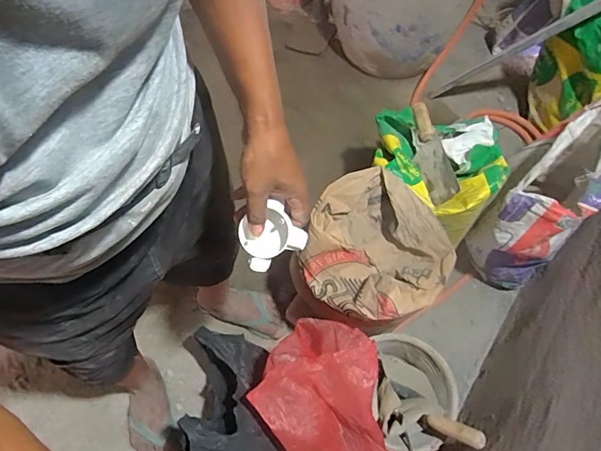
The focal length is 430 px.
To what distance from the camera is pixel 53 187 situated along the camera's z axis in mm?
265

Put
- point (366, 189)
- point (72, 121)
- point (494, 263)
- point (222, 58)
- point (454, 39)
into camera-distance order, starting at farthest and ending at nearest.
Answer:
point (454, 39) → point (494, 263) → point (366, 189) → point (222, 58) → point (72, 121)

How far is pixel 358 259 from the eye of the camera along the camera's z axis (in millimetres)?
884

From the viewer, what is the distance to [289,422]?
81.8cm

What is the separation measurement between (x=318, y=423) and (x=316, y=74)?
4.086 feet

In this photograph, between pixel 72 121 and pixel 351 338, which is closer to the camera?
pixel 72 121

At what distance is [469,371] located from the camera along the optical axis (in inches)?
45.70

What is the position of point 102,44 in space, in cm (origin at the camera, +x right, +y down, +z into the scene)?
(-10.4, -9.5, 22.0)

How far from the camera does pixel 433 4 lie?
124.3cm

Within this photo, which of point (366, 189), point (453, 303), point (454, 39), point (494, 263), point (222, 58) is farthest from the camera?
point (454, 39)

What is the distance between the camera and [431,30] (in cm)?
132.8

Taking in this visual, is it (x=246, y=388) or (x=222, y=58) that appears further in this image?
(x=246, y=388)

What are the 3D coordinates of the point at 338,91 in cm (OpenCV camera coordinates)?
(13.7, -50.0, 160.1)

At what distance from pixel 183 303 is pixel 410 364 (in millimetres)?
638

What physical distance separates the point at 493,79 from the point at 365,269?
114.0cm

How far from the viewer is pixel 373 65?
1.470 m

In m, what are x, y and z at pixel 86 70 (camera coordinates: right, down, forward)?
(-0.116, -0.083, 0.225)

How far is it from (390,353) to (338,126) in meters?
0.813

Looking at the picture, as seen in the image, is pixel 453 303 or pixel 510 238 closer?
pixel 510 238

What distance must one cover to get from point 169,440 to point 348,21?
1.320 metres

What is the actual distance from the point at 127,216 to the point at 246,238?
18.8 cm

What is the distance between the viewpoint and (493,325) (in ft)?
3.915

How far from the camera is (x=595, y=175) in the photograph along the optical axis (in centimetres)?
86.7
